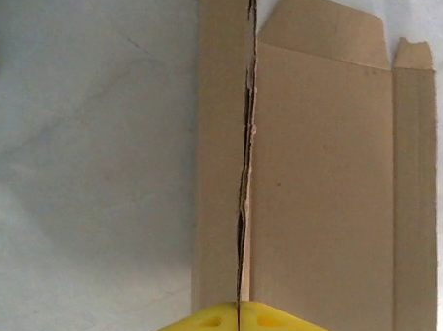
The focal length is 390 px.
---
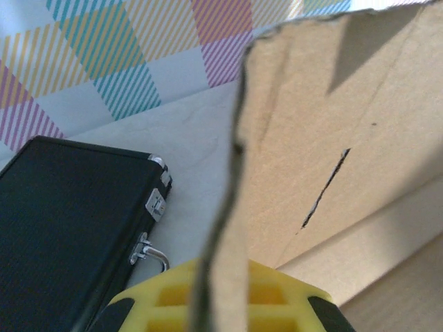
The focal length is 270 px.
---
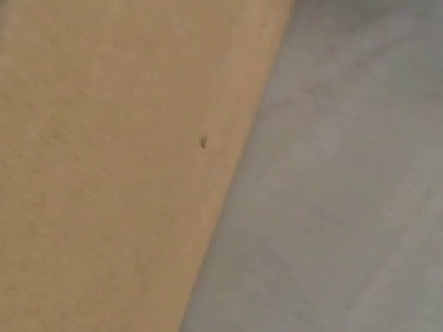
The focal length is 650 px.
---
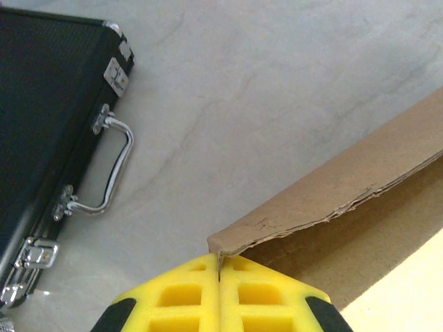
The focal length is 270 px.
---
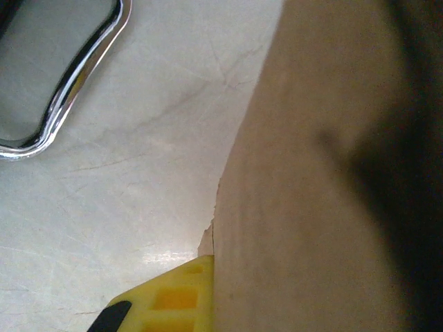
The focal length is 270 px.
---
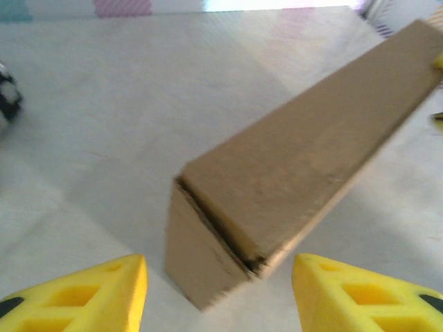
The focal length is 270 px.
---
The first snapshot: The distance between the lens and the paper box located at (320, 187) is 320 millimeters.
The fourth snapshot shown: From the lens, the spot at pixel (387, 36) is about 323 millimeters away.
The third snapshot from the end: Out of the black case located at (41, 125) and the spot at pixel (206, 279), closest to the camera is the spot at pixel (206, 279).
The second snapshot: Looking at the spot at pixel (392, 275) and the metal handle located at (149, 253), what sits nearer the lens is the spot at pixel (392, 275).
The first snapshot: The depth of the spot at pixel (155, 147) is 292 millimeters.
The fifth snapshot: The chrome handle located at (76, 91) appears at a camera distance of 132 millimeters.
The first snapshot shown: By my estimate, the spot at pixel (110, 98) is 279 millimeters from the camera.
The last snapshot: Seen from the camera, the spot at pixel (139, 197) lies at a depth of 273 millimeters.
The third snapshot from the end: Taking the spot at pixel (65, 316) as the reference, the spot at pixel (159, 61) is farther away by 91 millimeters.
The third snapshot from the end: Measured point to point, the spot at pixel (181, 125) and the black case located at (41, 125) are 137 millimeters apart.
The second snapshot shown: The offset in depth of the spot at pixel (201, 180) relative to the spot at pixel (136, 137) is -67 millimeters.
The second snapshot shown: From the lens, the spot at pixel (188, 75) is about 451 millimeters away.
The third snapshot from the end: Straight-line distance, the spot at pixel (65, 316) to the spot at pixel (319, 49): 396 millimeters.
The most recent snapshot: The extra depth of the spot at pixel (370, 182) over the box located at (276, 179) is 224 millimeters.
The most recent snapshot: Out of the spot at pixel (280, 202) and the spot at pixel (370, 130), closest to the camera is the spot at pixel (280, 202).
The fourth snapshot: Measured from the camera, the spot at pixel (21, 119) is 256 millimeters away.
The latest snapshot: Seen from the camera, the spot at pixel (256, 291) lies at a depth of 244 millimeters.
